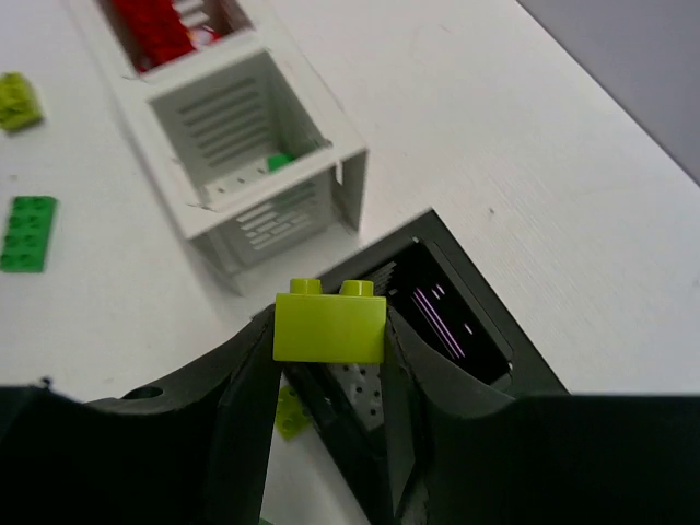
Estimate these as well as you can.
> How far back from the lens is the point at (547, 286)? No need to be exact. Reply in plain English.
It's 34 cm away.
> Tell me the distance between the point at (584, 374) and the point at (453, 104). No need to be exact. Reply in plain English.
Straight line: 26 cm.
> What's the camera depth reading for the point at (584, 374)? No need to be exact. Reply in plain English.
The camera is 33 cm from the point at (584, 374).
